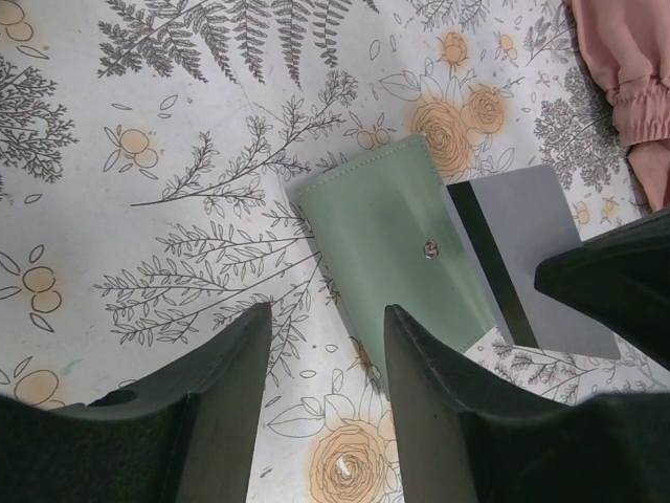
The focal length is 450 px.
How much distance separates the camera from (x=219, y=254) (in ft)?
0.605

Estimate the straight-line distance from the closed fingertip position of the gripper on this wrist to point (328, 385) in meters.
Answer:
0.063

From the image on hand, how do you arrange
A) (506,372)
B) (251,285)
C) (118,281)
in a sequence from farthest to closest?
(506,372) > (251,285) > (118,281)

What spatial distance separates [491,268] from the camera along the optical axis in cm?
19.6

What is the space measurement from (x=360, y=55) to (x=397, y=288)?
119 mm

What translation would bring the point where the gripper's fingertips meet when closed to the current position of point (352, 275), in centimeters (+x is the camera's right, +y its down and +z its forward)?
(0.9, -1.0, 4.4)

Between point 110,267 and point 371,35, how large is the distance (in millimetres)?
168

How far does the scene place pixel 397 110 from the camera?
0.233m

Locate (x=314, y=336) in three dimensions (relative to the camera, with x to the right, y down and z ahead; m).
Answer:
(-0.009, 0.038, 0.199)

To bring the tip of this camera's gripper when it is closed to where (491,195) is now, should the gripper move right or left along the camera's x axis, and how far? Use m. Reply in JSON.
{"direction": "right", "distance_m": 0.063}

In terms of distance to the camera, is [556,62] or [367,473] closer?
[367,473]

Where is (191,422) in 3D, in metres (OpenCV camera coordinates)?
(-0.021, 0.025, 0.064)

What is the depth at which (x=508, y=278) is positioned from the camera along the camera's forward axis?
192mm

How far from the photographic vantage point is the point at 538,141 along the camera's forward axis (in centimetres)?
28.1

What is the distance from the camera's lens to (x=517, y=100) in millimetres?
276

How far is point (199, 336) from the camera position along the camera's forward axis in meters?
0.177

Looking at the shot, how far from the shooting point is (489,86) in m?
0.266

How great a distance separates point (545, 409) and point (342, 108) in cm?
17.9

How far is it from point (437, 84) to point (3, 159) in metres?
0.204

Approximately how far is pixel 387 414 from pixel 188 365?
141 millimetres

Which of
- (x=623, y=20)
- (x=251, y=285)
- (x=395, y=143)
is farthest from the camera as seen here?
(x=623, y=20)

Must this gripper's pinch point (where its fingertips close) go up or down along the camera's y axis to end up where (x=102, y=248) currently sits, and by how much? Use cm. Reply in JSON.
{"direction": "up", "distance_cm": 2.1}

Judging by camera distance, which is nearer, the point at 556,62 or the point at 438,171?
the point at 438,171

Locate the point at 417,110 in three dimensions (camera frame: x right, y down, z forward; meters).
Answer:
(0.044, -0.075, 0.240)

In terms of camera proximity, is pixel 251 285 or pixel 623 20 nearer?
pixel 251 285

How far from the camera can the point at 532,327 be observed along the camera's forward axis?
19.8 cm

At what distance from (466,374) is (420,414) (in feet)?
0.039
